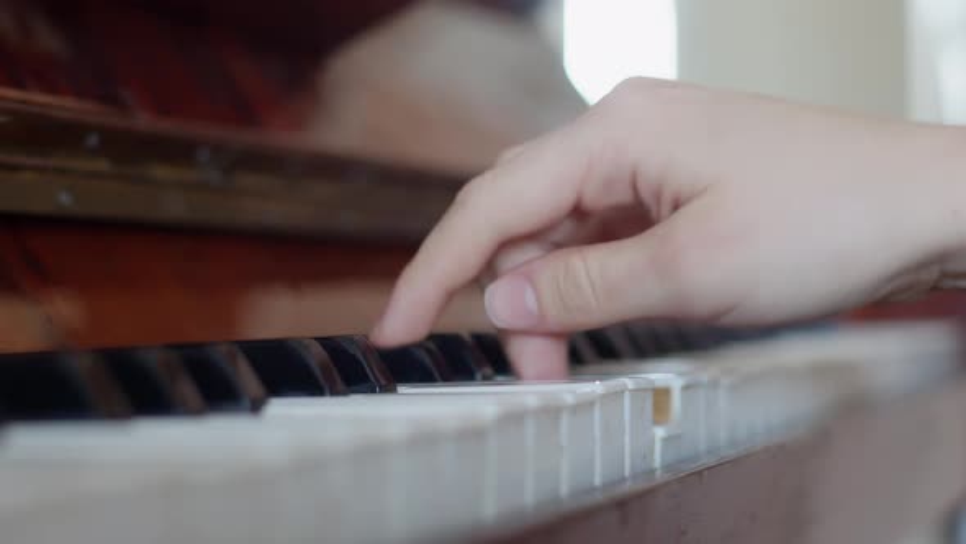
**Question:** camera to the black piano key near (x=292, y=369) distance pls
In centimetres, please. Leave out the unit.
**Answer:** 51.7

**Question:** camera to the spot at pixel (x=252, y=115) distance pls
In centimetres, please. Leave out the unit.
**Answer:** 77.1

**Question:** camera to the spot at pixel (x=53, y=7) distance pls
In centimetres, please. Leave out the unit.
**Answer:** 69.2

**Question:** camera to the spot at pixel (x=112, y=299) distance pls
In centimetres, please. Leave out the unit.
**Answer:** 63.1

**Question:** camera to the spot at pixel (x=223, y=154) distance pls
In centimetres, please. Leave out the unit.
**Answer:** 67.9

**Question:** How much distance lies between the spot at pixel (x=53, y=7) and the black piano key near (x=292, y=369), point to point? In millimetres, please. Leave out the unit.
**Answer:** 253

